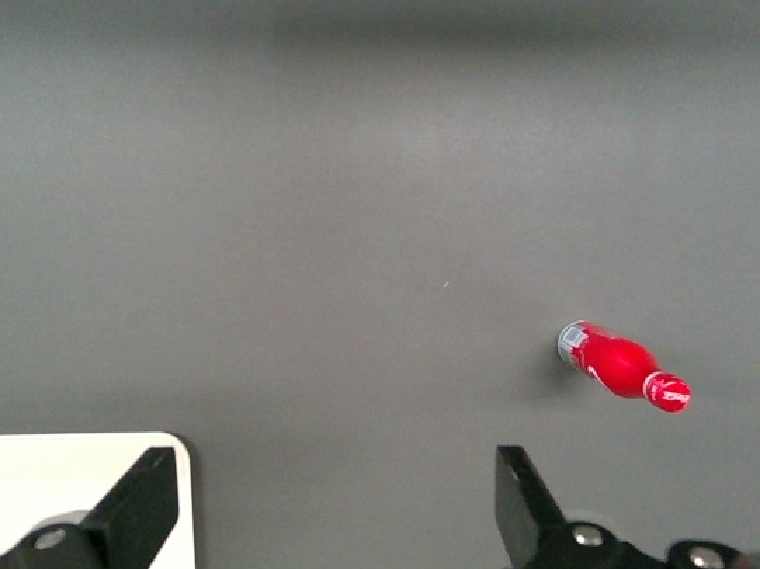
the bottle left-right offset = right 23.1 cm
